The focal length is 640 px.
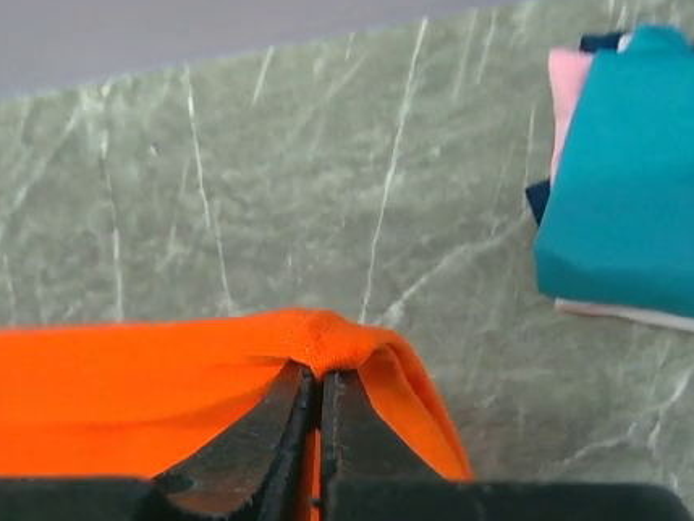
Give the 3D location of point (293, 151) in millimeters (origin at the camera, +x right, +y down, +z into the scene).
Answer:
(-49, -101, 594)

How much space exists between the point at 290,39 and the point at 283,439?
22.90 inches

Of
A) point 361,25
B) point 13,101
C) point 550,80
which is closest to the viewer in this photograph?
point 550,80

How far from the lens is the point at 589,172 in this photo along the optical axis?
0.42 meters

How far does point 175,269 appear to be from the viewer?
23.42 inches

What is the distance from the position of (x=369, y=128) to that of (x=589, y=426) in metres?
0.31

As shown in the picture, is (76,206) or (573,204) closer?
(573,204)

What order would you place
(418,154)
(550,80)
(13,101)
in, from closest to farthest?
1. (550,80)
2. (418,154)
3. (13,101)

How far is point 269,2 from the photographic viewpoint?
0.57 meters

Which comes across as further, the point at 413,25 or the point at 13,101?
the point at 13,101

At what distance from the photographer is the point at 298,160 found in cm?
59.0

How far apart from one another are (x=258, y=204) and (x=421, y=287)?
172 millimetres

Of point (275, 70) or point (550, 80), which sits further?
point (275, 70)

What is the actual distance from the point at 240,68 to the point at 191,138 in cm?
8.3

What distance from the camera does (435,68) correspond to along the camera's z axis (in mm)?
578

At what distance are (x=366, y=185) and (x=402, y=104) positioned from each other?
0.08 meters

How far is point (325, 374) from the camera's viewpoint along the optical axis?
0.13 metres

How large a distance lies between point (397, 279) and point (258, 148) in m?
0.19

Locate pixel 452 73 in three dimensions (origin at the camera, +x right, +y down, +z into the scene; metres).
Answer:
(0.093, -0.166, 0.573)

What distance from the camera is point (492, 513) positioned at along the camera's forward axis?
0.03m

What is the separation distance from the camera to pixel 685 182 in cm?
39.6

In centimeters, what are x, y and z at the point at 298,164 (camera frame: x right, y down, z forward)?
(-4.5, -8.8, 58.9)

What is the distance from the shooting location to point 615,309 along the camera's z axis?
1.512ft
